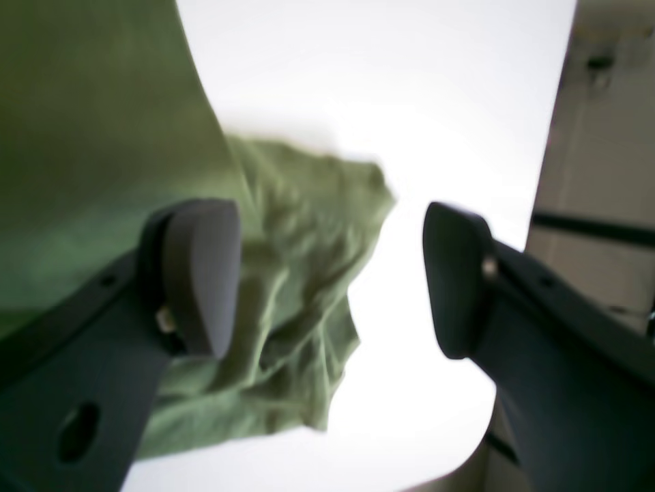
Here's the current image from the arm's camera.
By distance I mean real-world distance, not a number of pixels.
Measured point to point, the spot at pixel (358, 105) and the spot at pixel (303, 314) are 0.126 meters apart.
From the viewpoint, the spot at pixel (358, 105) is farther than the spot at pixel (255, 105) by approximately 0.030 meters.
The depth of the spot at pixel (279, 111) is 0.199 meters.
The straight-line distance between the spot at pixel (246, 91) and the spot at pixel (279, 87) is 0.018 meters.
